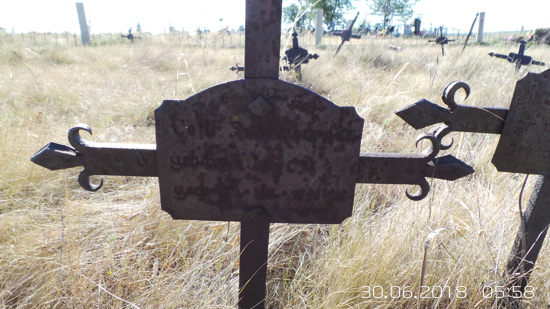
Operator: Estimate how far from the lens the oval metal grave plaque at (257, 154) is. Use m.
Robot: The depth is 0.736 m.
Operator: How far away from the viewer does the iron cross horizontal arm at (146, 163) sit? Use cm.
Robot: The camera is 75.4 cm from the iron cross horizontal arm at (146, 163).
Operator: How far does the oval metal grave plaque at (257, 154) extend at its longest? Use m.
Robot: Best guess, 0.379 m.
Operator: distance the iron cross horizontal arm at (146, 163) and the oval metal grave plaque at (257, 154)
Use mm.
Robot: Roughly 217 mm in a straight line.
